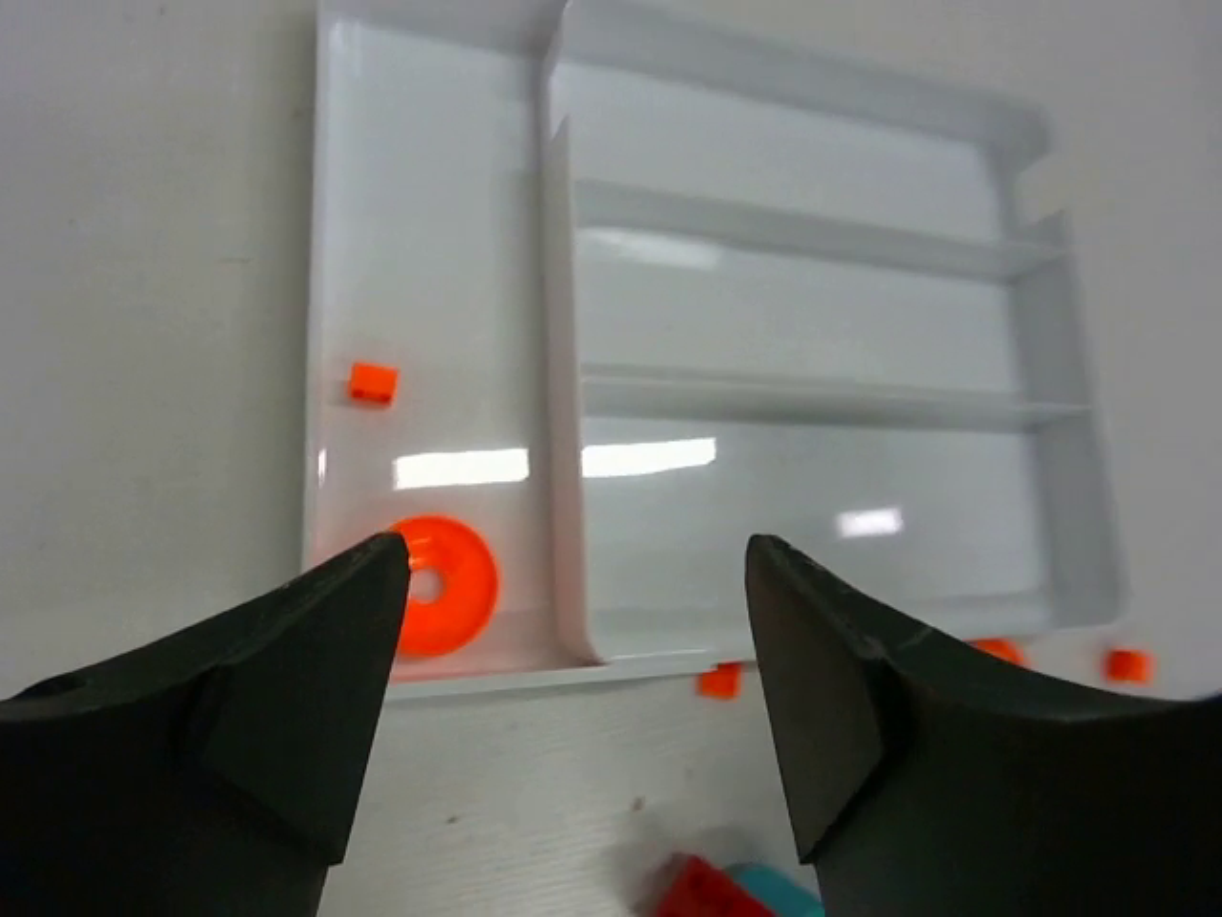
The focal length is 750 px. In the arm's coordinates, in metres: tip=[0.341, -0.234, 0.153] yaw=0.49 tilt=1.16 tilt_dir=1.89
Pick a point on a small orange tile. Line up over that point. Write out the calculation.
Small orange tile: at (371, 383)
Where the gripper would land: (477, 594)
Error right in the image ≈ -0.041 m
Error up in the image ≈ 0.073 m
Image right, in the arm's axes = (cos(yaw), sin(yaw)) = (cos(0.49), sin(0.49)) = (0.882, 0.471)
Image up, in the arm's axes = (-sin(yaw), cos(yaw)) = (-0.471, 0.882)
Move = error right × image right + error up × image up = -0.041 × (0.882, 0.471) + 0.073 × (-0.471, 0.882) = (-0.071, 0.045) m
Goal = tip + move = (0.341, -0.234) + (-0.071, 0.045) = (0.270, -0.189) m
Length of the move = √((-0.071)² + 0.045²) = 0.084 m
Already lined up (within 0.02 m)? 0.084 ≥ 0.02, so no
